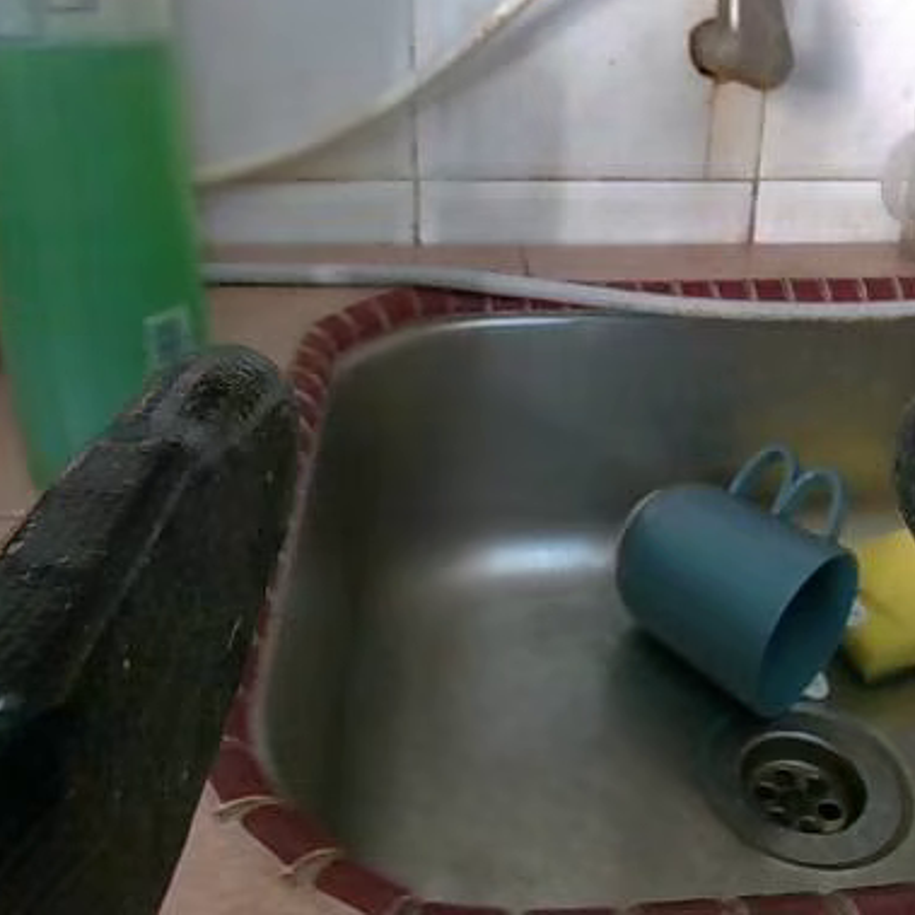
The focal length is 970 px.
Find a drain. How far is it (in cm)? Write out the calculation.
Pixel: (809, 788)
Endpoints: (708, 788), (906, 788)
Size in pixels = 906 - 708 = 198 px
Physical size ≈ 8.3 cm
Distance from the camera = focal length × physical size / size in pixels = 970 × 8.3 / 198 = 40.7 cm
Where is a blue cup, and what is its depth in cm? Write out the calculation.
Pixel: (747, 590)
Endpoints: (676, 654), (824, 469)
Size in pixels = √((824 - 676)² + (654 - 469)²) = 237 px
Physical size ≈ 10.9 cm
Distance from the camera = focal length × physical size / size in pixels = 970 × 10.9 / 237 = 44.6 cm
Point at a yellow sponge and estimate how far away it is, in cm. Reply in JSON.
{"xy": [906, 624], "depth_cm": 45.8}
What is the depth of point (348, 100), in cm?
51.0
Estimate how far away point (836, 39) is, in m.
0.52
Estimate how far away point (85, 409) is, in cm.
28.2
